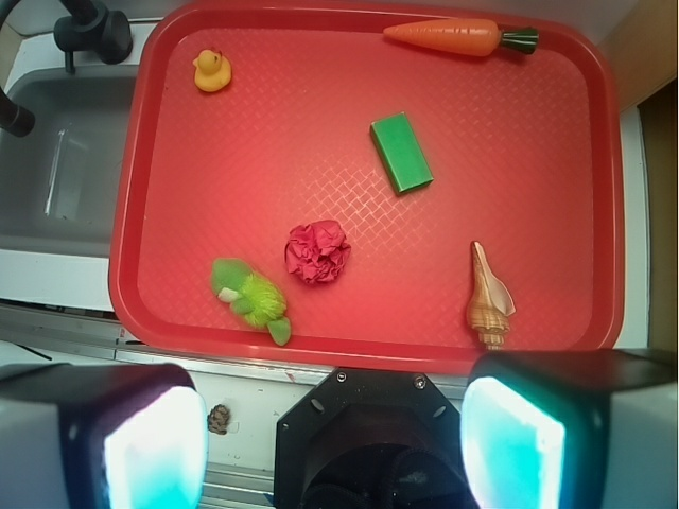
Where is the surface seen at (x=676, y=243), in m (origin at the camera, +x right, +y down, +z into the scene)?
(0.294, -0.014, 0.259)

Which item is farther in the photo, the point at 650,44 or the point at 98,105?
the point at 98,105

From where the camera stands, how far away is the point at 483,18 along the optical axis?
0.281 metres

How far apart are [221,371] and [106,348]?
0.103 m

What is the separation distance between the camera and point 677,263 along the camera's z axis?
25.7 cm

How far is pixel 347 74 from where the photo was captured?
298 mm

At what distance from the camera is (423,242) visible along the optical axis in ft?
0.922

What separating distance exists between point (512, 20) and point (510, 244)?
0.634ft

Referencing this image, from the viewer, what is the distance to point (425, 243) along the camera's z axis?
0.281 metres

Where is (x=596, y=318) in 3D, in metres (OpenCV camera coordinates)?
(0.221, 0.048, 0.268)

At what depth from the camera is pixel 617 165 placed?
271mm

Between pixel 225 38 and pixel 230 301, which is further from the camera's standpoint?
pixel 225 38

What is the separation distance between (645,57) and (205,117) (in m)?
0.372

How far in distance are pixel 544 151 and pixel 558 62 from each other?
0.089m

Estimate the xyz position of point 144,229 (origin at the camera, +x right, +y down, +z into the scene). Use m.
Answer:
(-0.151, -0.026, 0.293)

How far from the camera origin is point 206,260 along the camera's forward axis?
28.7 centimetres

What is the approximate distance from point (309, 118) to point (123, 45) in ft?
0.630

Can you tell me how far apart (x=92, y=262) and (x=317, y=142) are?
0.221m

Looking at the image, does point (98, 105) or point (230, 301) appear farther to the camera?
point (98, 105)

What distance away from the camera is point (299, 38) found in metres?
0.304

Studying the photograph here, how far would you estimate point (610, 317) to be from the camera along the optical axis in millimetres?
260
